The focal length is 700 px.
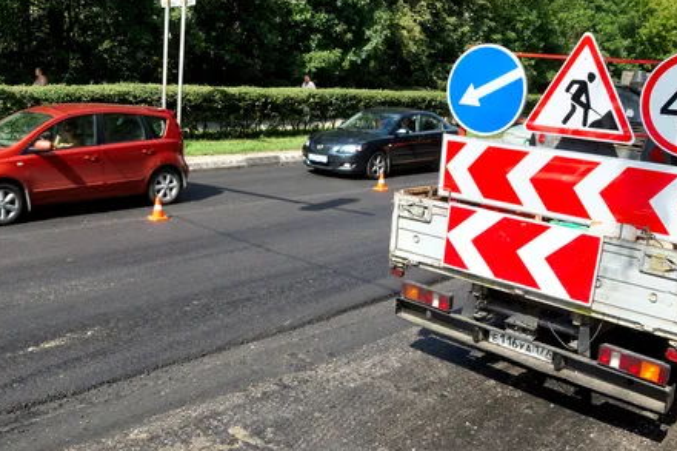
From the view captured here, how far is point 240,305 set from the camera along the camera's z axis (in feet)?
21.8

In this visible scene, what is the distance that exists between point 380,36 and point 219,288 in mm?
23344

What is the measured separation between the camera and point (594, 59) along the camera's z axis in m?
4.47

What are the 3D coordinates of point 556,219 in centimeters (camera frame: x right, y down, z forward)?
(144, -4, 466)

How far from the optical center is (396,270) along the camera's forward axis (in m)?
5.51

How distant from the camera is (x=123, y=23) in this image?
2351 centimetres

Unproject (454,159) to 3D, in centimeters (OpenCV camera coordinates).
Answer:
(84, -48, 505)

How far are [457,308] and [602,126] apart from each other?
194 centimetres

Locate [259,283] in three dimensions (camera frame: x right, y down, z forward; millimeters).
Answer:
(-824, 606, 7311)

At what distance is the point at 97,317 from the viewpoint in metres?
6.17

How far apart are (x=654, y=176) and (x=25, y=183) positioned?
819 cm

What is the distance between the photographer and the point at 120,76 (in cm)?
2468

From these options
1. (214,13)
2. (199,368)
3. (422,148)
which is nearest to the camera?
(199,368)

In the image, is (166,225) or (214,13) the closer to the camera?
(166,225)

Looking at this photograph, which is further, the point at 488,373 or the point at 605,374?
the point at 488,373

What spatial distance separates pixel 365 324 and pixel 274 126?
15262mm

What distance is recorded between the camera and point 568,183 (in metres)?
4.53

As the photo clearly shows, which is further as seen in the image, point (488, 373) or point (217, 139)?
point (217, 139)

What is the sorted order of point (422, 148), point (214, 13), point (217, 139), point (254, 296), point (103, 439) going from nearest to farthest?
1. point (103, 439)
2. point (254, 296)
3. point (422, 148)
4. point (217, 139)
5. point (214, 13)

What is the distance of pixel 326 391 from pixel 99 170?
6.63 m

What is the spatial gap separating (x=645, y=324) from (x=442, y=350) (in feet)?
7.01

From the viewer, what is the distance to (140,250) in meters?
8.48

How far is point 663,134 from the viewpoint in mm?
4148
